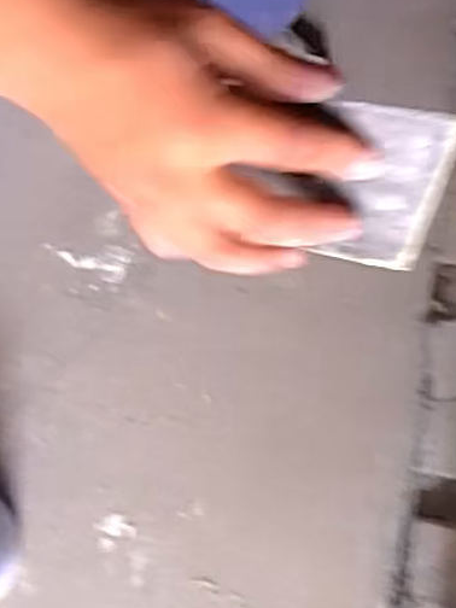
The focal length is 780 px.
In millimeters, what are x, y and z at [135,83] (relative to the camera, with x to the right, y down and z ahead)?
(-34, -82, 286)

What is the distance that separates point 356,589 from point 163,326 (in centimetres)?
40.4

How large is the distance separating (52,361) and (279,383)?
29.5 cm

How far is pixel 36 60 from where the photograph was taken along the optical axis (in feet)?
0.976

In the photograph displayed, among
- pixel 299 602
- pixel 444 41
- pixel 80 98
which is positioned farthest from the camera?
pixel 444 41

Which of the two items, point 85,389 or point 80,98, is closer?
point 80,98

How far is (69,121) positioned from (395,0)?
0.953 metres

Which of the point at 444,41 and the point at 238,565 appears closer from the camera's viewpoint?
the point at 238,565

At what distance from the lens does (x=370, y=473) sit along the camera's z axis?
40.36 inches

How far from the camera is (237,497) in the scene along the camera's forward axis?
1.022 m

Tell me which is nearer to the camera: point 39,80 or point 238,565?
point 39,80

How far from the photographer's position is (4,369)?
103.3 cm

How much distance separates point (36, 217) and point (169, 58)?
79.6 cm

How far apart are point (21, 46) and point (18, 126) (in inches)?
31.45

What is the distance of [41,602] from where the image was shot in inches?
39.57

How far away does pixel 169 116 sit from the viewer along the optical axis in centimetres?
28.7

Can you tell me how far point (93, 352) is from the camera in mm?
1035

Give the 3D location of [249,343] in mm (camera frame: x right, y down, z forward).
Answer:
(28, 50, 1045)

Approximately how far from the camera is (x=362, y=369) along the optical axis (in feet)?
3.411

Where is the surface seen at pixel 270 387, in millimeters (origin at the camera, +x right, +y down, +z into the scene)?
(57, 108, 1043)

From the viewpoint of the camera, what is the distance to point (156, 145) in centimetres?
29.1

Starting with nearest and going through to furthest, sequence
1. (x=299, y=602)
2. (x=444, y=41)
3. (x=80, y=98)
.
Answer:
(x=80, y=98)
(x=299, y=602)
(x=444, y=41)

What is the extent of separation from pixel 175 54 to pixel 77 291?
77.8 centimetres
